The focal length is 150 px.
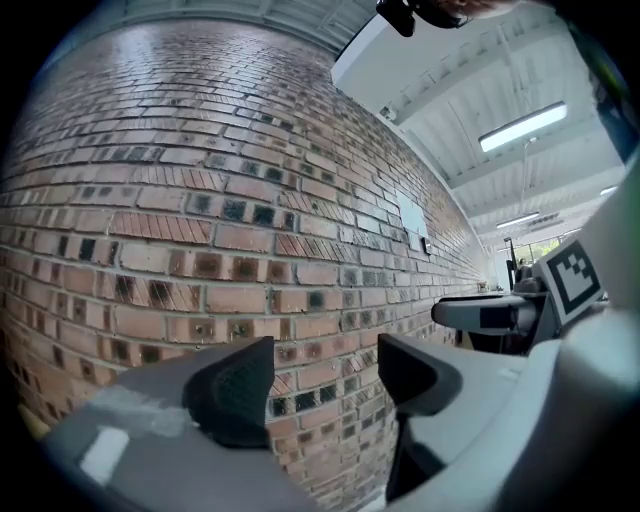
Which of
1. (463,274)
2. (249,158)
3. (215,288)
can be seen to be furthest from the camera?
(463,274)

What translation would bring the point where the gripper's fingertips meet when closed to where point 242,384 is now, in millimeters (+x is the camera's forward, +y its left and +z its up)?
(-60, 44, -1)

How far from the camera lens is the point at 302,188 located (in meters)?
0.39

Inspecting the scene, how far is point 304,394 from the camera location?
27.3 centimetres

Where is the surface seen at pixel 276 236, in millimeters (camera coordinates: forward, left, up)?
(322, 107, 52)

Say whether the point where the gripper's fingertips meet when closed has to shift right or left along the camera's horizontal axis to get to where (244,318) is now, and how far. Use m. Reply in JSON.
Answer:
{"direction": "left", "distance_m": 0.159}

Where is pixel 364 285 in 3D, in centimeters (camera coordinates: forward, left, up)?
(42.9, -11.6, -7.5)

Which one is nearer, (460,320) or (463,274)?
(460,320)

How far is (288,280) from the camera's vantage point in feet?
1.04

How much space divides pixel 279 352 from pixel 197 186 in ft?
1.28

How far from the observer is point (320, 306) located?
1.126 feet

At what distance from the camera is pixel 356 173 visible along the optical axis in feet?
1.74

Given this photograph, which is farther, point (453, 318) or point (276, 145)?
point (276, 145)

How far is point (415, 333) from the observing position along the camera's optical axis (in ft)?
1.74

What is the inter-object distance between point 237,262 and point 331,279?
0.22 m

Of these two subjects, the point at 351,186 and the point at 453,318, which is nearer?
the point at 453,318

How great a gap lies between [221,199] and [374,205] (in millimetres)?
496

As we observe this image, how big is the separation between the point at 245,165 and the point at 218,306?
12.89 inches

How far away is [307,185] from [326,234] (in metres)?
0.15

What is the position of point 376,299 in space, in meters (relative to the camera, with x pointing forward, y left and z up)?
(0.445, -0.160, -0.122)

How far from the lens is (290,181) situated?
37.0 cm

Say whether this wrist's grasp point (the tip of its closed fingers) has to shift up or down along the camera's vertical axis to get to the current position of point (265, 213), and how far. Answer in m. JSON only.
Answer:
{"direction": "up", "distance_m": 0.158}

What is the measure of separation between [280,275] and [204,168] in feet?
1.00

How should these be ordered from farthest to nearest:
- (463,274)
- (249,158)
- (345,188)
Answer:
(463,274) > (345,188) > (249,158)

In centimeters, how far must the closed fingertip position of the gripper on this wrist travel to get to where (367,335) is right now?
35.2

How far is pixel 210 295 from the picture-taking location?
0.23m

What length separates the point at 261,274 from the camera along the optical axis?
0.951ft
